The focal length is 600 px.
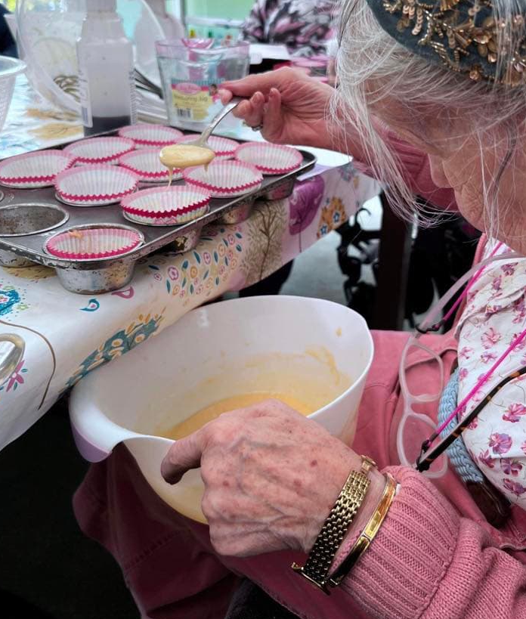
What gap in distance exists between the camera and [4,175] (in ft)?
2.79

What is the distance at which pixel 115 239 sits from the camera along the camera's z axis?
0.73 meters

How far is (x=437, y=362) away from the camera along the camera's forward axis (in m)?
0.90

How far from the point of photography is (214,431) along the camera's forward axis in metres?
0.58

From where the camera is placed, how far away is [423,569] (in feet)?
1.79

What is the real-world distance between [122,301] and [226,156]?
39cm

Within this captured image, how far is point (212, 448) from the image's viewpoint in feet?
1.90

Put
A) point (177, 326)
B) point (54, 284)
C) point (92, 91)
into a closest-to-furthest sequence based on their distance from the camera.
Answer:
point (54, 284), point (177, 326), point (92, 91)

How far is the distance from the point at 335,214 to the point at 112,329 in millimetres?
602

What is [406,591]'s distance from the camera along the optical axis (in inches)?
21.4

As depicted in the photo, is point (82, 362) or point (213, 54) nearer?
point (82, 362)

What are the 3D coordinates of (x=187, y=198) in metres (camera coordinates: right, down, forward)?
(-0.10, -0.15, 0.81)

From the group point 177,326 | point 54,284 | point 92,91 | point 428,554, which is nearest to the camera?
point 428,554

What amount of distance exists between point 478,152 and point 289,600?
1.62 feet

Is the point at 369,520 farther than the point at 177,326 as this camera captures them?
No

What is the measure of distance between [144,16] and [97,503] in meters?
1.14

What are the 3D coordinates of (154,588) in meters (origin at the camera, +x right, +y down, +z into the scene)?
(-0.13, 0.35, 0.75)

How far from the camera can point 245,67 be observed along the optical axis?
1.27m

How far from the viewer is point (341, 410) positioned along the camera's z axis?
25.9 inches

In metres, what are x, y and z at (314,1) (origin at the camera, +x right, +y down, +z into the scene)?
(0.19, -1.15, 2.25)

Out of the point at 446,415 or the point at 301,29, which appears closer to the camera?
the point at 446,415

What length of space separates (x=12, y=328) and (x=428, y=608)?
1.56 ft

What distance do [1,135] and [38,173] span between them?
34cm
